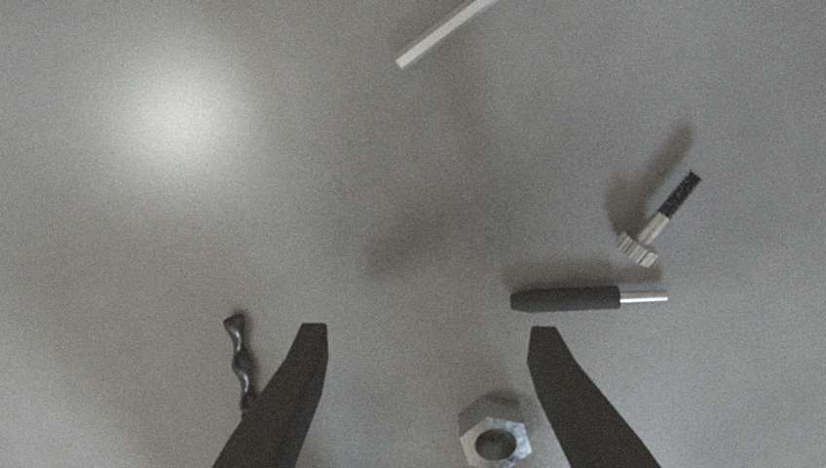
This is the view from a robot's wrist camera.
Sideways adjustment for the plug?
The lateral shift required before the jaws line up with the plug is 2.2 in right.

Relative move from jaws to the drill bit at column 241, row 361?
The fingertips will meet the drill bit at column 241, row 361 after a gripper-frame move of 2.8 in left, 1.2 in down and 1.3 in forward.

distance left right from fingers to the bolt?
Relative to the jaws, the side-to-side position of the bolt is 3.0 in right.

